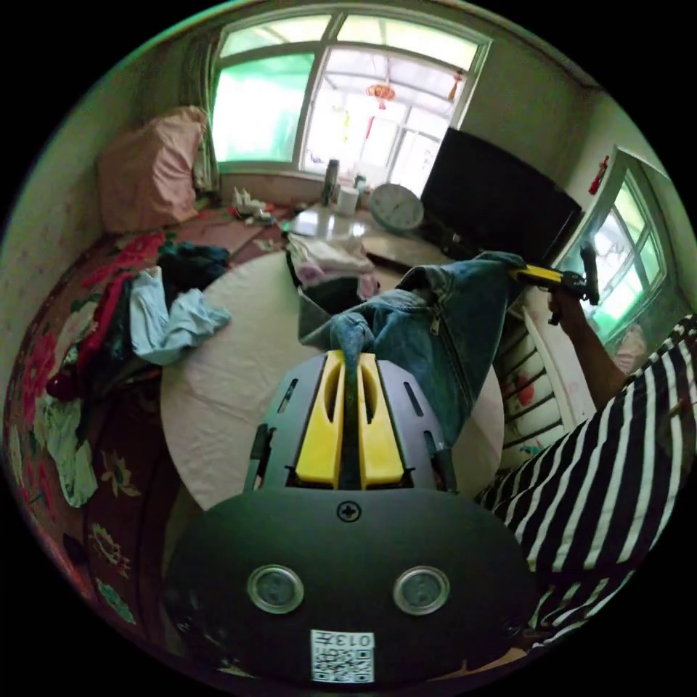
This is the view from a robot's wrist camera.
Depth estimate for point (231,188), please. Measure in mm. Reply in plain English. The distance between the lens and point (231,188) is 1081 millimetres.
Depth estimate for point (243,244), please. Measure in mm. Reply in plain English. The distance between the lens and point (243,244) is 806 millimetres.
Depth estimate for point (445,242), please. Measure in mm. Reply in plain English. The distance between the lens and point (445,242) is 983 millimetres.
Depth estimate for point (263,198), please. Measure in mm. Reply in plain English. The distance between the lens and point (263,198) is 1151 millimetres.
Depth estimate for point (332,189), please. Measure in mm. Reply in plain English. The distance between the lens and point (332,189) is 991 millimetres.
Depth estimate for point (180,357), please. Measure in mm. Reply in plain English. The distance between the lens and point (180,357) is 398 millimetres.
